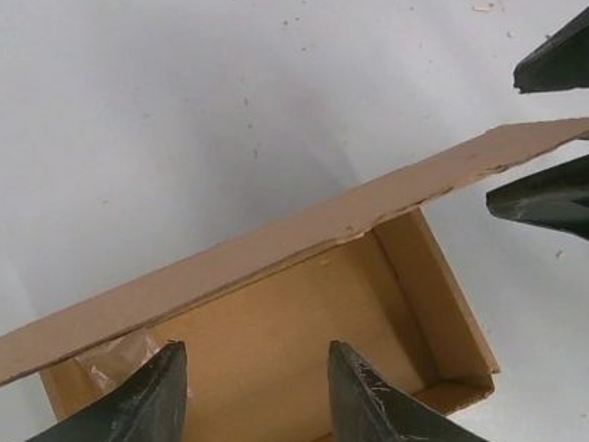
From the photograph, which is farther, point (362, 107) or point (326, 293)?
point (362, 107)

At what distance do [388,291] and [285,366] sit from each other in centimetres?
6.9

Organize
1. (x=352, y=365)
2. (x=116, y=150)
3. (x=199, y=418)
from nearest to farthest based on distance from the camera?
(x=352, y=365), (x=199, y=418), (x=116, y=150)

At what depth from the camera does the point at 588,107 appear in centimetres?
34.3

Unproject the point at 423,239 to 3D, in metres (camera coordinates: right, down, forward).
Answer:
(0.060, 0.009, 0.263)

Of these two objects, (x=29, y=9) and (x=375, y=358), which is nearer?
(x=375, y=358)

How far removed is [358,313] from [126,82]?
184 millimetres

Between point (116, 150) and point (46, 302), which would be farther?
point (116, 150)

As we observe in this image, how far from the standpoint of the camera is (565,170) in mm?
174

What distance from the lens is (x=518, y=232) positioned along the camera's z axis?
0.319 meters

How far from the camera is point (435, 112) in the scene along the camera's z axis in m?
0.334

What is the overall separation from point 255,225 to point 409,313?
9.6 centimetres

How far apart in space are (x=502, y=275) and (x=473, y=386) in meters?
0.075

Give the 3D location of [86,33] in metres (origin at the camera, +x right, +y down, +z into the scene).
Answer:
(-0.121, -0.108, 0.327)

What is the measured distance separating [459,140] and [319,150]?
8.2 centimetres

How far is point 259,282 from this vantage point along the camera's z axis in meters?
0.297

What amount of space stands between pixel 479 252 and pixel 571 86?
12.0 cm

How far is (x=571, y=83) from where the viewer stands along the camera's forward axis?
8.31 inches

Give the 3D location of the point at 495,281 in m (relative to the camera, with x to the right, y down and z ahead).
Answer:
(0.109, 0.033, 0.310)

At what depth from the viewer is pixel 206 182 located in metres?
0.309

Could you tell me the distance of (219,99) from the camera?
323 mm

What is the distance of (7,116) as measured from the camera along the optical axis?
12.15 inches

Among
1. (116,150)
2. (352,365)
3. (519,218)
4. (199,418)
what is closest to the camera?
(352,365)
